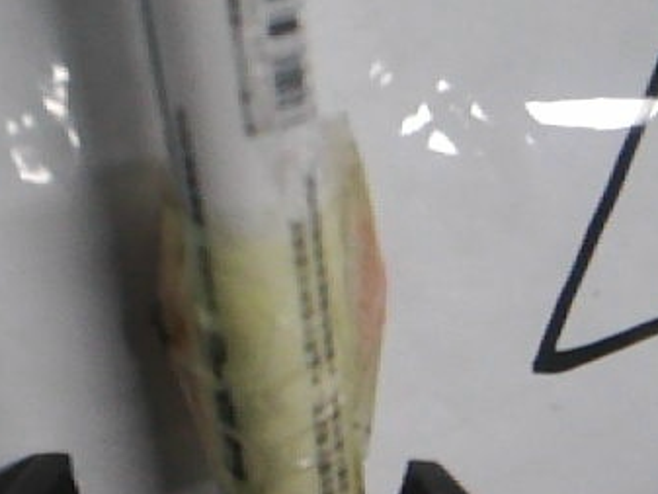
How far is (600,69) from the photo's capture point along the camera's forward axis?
142 mm

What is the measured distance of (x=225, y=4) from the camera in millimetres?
86

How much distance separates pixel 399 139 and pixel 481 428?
0.170ft

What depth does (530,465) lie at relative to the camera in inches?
6.42

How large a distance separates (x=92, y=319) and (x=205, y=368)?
0.074 ft

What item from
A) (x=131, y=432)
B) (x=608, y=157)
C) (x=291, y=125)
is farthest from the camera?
(x=608, y=157)

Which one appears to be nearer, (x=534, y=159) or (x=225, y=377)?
(x=225, y=377)

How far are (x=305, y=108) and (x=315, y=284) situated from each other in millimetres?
18

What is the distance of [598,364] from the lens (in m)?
0.162

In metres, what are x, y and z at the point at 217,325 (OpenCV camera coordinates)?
(-0.011, 0.008, 0.098)

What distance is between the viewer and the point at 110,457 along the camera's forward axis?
0.125m

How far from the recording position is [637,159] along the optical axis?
0.151m

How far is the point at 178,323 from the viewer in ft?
0.347

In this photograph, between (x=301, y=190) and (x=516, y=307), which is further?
(x=516, y=307)

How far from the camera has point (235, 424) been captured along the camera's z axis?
0.103m

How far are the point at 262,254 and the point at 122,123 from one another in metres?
0.028

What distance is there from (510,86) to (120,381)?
2.61 inches

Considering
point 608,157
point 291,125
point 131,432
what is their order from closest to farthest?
point 291,125, point 131,432, point 608,157

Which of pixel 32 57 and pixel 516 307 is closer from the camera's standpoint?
pixel 32 57

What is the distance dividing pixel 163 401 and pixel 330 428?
3.0 cm

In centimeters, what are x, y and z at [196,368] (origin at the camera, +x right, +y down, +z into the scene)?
(-1.4, 1.3, 10.4)

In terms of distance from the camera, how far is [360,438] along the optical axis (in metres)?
0.113

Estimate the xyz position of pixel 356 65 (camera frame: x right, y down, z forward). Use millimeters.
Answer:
(3, -23, 123)
